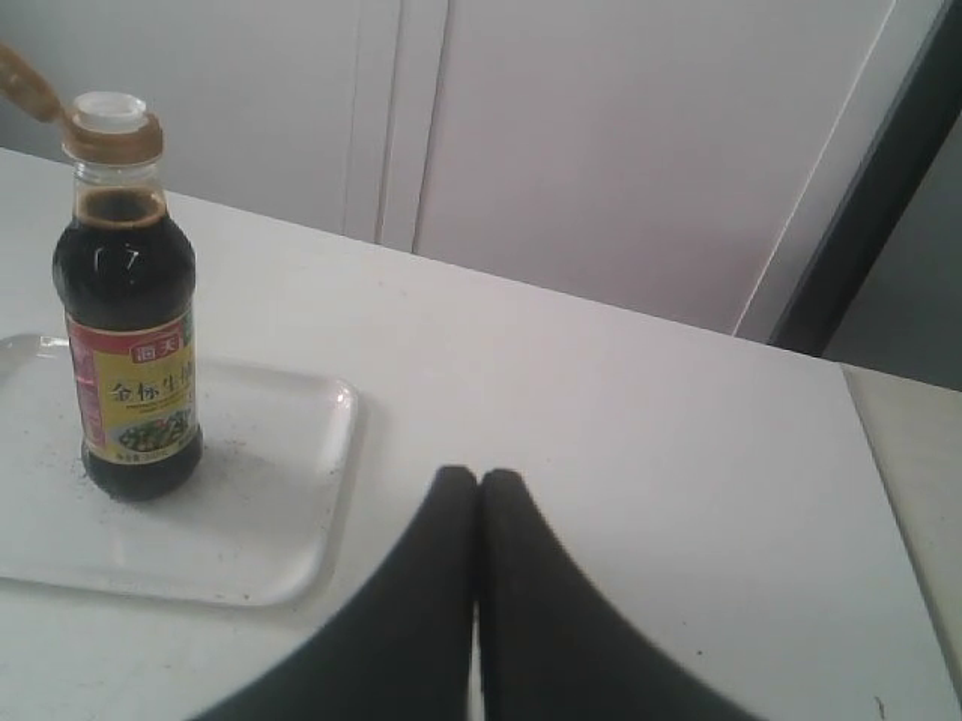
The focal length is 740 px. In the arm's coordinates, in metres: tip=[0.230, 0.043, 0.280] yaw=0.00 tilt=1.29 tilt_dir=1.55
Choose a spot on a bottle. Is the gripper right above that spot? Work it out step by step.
Bottle: pixel (130, 347)
Going straight down, the gripper lands: below the picture
Error right in the picture ≈ -0.159 m
Error up in the picture ≈ 0.222 m
Picture right, in the arm's axes = (cos(yaw), sin(yaw)) = (cos(0.00), sin(0.00)) = (1.000, 0.000)
Picture up, in the arm's axes = (-sin(yaw), cos(yaw)) = (0.000, 1.000)
Move = error right × picture right + error up × picture up = -0.159 × (1.000, 0.000) + 0.222 × (0.000, 1.000) = (-0.159, 0.222) m
Target = tip + move = (0.230, 0.043) + (-0.159, 0.222) = (0.071, 0.265) m
Length of the move = √((-0.159)² + 0.222²) = 0.273 m
Lined up (within 0.02 m)? 0.273 ≥ 0.02, so no
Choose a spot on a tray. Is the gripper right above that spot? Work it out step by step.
Tray: pixel (271, 509)
Going straight down, the gripper lands: below the picture
Error right in the picture ≈ -0.094 m
Error up in the picture ≈ 0.226 m
Picture right, in the arm's axes = (cos(yaw), sin(yaw)) = (cos(0.00), sin(0.00)) = (1.000, 0.000)
Picture up, in the arm's axes = (-sin(yaw), cos(yaw)) = (0.000, 1.000)
Move = error right × picture right + error up × picture up = -0.094 × (1.000, 0.000) + 0.226 × (0.000, 1.000) = (-0.094, 0.226) m
Target = tip + move = (0.230, 0.043) + (-0.094, 0.226) = (0.136, 0.269) m
Length of the move = √((-0.094)² + 0.226²) = 0.245 m
Lined up (within 0.02 m)? 0.245 ≥ 0.02, so no
